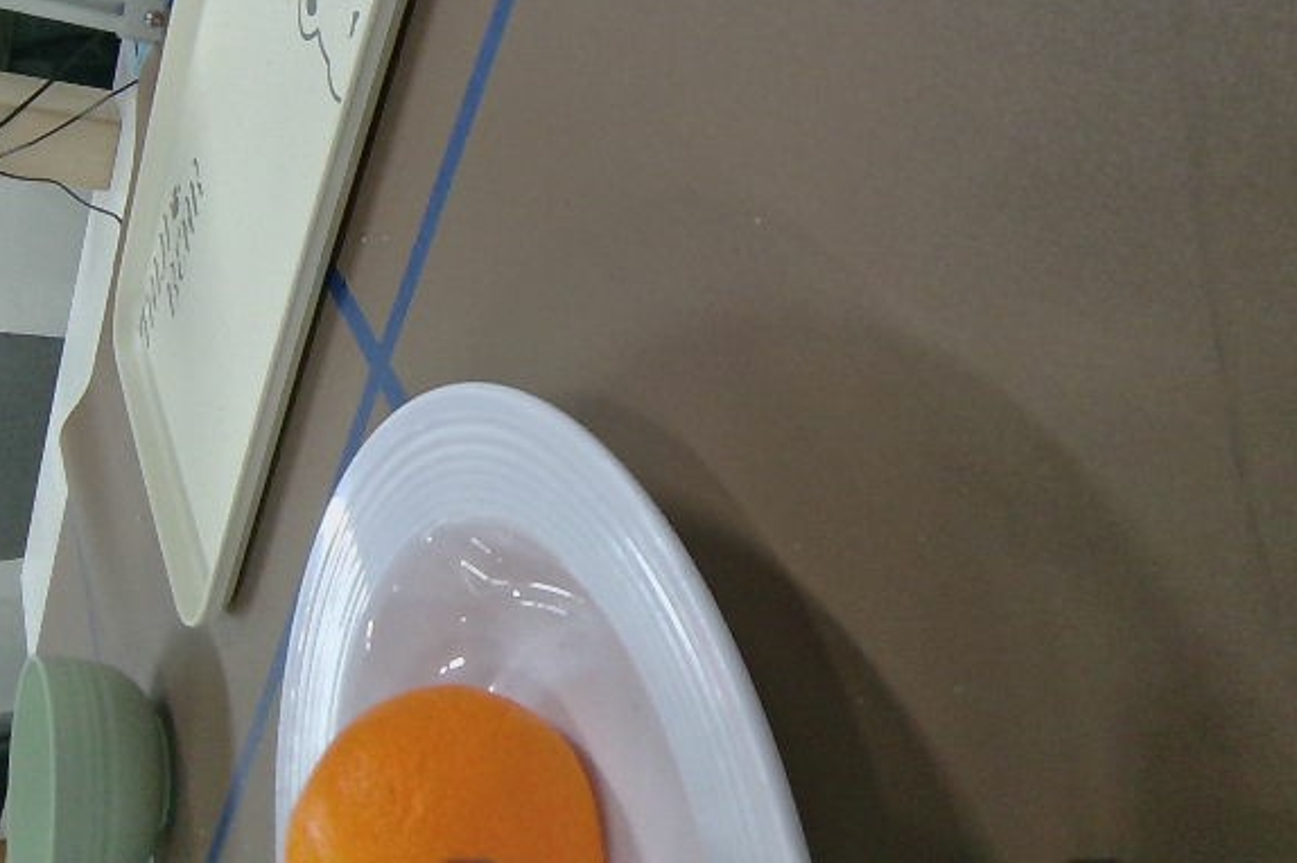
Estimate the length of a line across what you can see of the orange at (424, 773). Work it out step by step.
Real size ≈ 5.8 cm
Opposite edges: (312, 773), (586, 773)
Size in the image = 586 - 312 = 274 px
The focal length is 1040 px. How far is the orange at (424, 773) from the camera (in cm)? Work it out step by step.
Distance from the camera = focal length * real size / size in the image = 1040 * 5.8 / 274 = 22.0 cm
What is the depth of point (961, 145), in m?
0.176
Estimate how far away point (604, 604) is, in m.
0.190
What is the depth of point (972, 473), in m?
0.170
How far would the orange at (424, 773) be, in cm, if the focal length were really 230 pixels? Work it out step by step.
Distance from the camera = focal length * real size / size in the image = 230 * 5.8 / 274 = 4.9 cm
